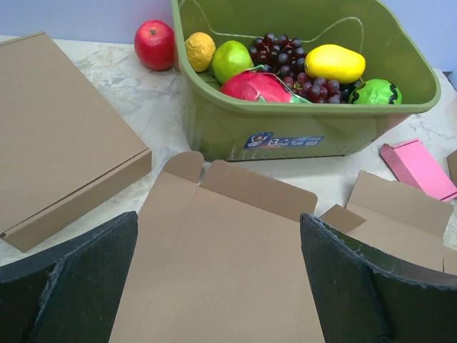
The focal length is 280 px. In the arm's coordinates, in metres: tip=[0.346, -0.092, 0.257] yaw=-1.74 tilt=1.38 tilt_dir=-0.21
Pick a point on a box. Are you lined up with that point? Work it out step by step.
Box: pixel (70, 153)
Where the gripper would land, going straight down: (184, 287)
Error right in the image ≈ -0.153 m
Error up in the image ≈ 0.137 m
Image right, in the arm's axes = (cos(yaw), sin(yaw)) = (cos(-1.74), sin(-1.74)) = (-0.168, -0.986)
Image up, in the arm's axes = (-sin(yaw), cos(yaw)) = (0.986, -0.168)
Move = error right × image right + error up × image up = -0.153 × (-0.168, -0.986) + 0.137 × (0.986, -0.168) = (0.161, 0.128) m
Goal = tip + move = (0.346, -0.092) + (0.161, 0.128) = (0.507, 0.036) m
Length of the move = √(0.161² + 0.128²) = 0.206 m
Lined up (within 0.02 m)? 0.206 ≥ 0.02, so no
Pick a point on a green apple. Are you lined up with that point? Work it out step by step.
Green apple: pixel (232, 60)
Where the gripper would land, going straight down: (184, 287)
Error right in the image ≈ 0.043 m
Error up in the image ≈ 0.327 m
Image right, in the arm's axes = (cos(yaw), sin(yaw)) = (cos(-1.74), sin(-1.74)) = (-0.168, -0.986)
Image up, in the arm's axes = (-sin(yaw), cos(yaw)) = (0.986, -0.168)
Move = error right × image right + error up × image up = 0.043 × (-0.168, -0.986) + 0.327 × (0.986, -0.168) = (0.315, -0.097) m
Goal = tip + move = (0.346, -0.092) + (0.315, -0.097) = (0.661, -0.189) m
Length of the move = √(0.315² + (-0.097)²) = 0.330 m
Lined up (within 0.02 m)? 0.330 ≥ 0.02, so no
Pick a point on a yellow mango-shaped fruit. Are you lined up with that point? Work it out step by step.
Yellow mango-shaped fruit: pixel (330, 61)
Where the gripper would land, going straight down: (184, 287)
Error right in the image ≈ 0.204 m
Error up in the image ≈ 0.338 m
Image right, in the arm's axes = (cos(yaw), sin(yaw)) = (cos(-1.74), sin(-1.74)) = (-0.168, -0.986)
Image up, in the arm's axes = (-sin(yaw), cos(yaw)) = (0.986, -0.168)
Move = error right × image right + error up × image up = 0.204 × (-0.168, -0.986) + 0.338 × (0.986, -0.168) = (0.299, -0.258) m
Goal = tip + move = (0.346, -0.092) + (0.299, -0.258) = (0.645, -0.350) m
Length of the move = √(0.299² + (-0.258)²) = 0.395 m
Lined up (within 0.02 m)? 0.395 ≥ 0.02, so no
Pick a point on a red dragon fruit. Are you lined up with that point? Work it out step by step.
Red dragon fruit: pixel (251, 86)
Where the gripper would land, going straight down: (184, 287)
Error right in the image ≈ 0.064 m
Error up in the image ≈ 0.246 m
Image right, in the arm's axes = (cos(yaw), sin(yaw)) = (cos(-1.74), sin(-1.74)) = (-0.168, -0.986)
Image up, in the arm's axes = (-sin(yaw), cos(yaw)) = (0.986, -0.168)
Move = error right × image right + error up × image up = 0.064 × (-0.168, -0.986) + 0.246 × (0.986, -0.168) = (0.232, -0.104) m
Goal = tip + move = (0.346, -0.092) + (0.232, -0.104) = (0.578, -0.196) m
Length of the move = √(0.232² + (-0.104)²) = 0.254 m
Lined up (within 0.02 m)? 0.254 ≥ 0.02, so no
